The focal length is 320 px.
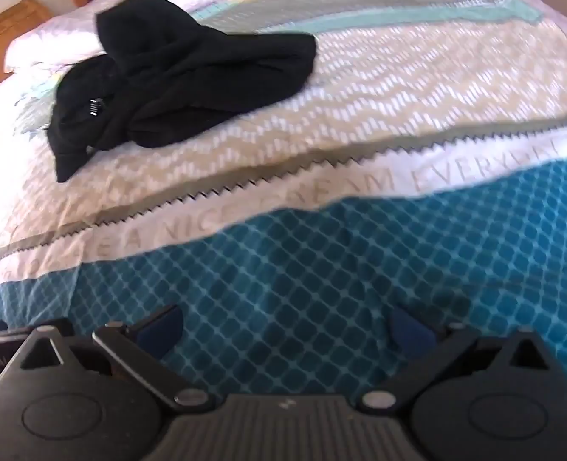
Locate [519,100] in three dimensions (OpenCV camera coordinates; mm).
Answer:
(217, -124, 214)

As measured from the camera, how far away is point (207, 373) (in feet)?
0.475

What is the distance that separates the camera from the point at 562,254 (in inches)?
5.02

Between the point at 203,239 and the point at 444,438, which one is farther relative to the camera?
the point at 203,239

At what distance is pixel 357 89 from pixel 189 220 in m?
0.195

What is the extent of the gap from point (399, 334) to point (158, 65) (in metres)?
0.288

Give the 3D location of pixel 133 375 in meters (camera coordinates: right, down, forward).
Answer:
(-0.037, 0.035, 0.064)

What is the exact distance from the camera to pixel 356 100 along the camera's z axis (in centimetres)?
26.4

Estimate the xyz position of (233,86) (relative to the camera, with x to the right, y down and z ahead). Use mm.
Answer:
(-47, -133, 270)

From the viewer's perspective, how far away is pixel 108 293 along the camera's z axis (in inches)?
7.77

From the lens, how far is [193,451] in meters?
0.042

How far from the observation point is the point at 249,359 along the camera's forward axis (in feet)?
0.474

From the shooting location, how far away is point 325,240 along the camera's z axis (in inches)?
6.92

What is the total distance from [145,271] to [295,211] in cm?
10.9

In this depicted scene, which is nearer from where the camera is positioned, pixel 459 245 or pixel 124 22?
pixel 459 245

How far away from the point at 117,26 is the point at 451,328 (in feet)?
1.081

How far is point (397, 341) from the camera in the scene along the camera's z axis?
116mm

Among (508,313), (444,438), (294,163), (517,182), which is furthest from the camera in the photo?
(294,163)

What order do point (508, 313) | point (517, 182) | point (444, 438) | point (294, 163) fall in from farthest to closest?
point (294, 163), point (517, 182), point (508, 313), point (444, 438)

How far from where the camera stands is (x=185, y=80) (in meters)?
0.258

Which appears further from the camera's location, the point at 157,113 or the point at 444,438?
the point at 157,113

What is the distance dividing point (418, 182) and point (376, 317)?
96mm
